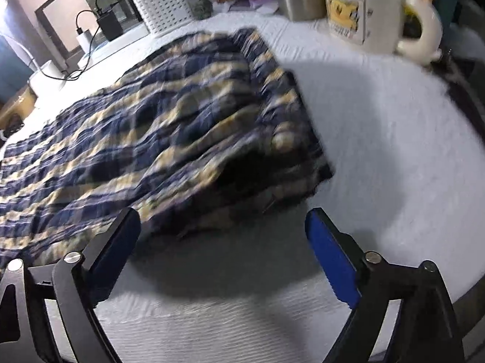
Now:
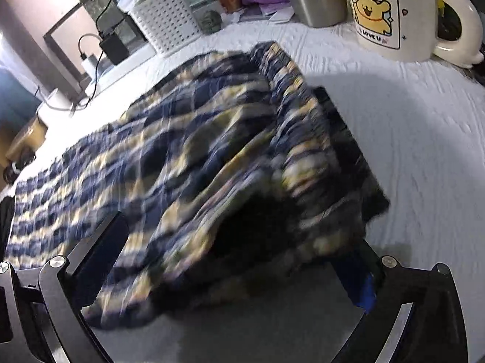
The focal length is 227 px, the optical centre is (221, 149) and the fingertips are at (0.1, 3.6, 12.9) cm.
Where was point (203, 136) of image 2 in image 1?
[193, 97]
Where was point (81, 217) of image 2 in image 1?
[75, 166]
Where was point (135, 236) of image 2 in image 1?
[126, 176]
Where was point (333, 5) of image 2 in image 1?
[312, 4]
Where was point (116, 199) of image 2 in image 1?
[111, 146]
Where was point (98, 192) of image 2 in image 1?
[93, 143]
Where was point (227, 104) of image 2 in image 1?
[216, 78]
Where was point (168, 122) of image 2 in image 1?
[161, 85]
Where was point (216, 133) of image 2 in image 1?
[206, 97]
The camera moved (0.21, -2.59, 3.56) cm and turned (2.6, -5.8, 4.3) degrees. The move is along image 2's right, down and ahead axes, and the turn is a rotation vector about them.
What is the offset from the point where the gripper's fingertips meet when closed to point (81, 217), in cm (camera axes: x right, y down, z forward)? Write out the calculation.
Same point in image 1: (75, 166)
Lens distortion: too large to triangulate
Depth by eye ≈ 17.4 cm
Right of the camera ≈ -13.0 cm
Down from the camera ≈ 6.3 cm
From the fingertips = (right, down, depth) − fingertips = (-13.0, 6.3, 17.4) − (0.1, 3.6, 12.9) = (-13.1, 2.7, 4.5) cm
Between the fingers? no
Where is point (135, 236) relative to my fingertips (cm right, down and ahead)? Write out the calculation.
Same point in image 1: (126, 176)
Lens distortion: too large to triangulate
Depth by eye ≈ 13.5 cm
Right of the camera ≈ -5.7 cm
Down from the camera ≈ 5.7 cm
From the fingertips = (right, down, depth) − fingertips = (-5.7, 5.7, 13.5) − (0.1, 3.6, 12.9) = (-5.8, 2.1, 0.6) cm
Between the fingers? no
